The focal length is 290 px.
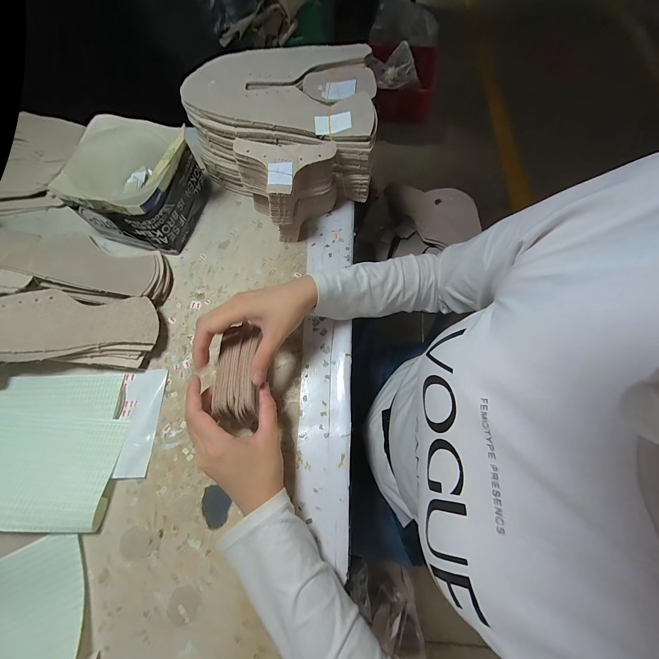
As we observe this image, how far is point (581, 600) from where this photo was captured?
14.1 centimetres

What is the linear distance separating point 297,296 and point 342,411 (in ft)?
0.49

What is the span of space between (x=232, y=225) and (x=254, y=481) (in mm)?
363

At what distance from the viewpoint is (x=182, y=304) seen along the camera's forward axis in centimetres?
40.2

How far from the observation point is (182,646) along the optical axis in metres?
0.27

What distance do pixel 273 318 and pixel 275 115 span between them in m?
0.27

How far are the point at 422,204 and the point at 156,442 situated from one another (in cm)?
68.6

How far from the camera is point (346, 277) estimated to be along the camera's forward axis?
0.32 m

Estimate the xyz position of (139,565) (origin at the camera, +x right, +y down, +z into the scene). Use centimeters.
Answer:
(-19.7, 24.5, 29.6)

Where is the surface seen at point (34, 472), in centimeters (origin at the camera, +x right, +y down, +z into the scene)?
(-32.0, 15.5, 31.0)

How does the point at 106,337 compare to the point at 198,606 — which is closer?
the point at 198,606

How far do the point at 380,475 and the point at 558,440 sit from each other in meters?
0.29

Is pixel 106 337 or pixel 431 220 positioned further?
pixel 431 220

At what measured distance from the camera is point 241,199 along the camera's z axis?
457mm

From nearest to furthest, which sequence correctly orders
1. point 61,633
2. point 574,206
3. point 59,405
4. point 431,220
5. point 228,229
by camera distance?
point 574,206, point 61,633, point 59,405, point 228,229, point 431,220

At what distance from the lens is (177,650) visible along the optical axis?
272 mm

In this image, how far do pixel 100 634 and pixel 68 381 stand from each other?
26.9 centimetres

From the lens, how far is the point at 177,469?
0.33 m

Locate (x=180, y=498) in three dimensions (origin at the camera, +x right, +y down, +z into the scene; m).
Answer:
(-0.166, 0.188, 0.318)

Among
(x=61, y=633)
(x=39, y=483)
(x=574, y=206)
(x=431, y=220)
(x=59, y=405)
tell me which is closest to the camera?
(x=574, y=206)

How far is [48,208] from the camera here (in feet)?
1.53

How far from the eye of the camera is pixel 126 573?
0.29m
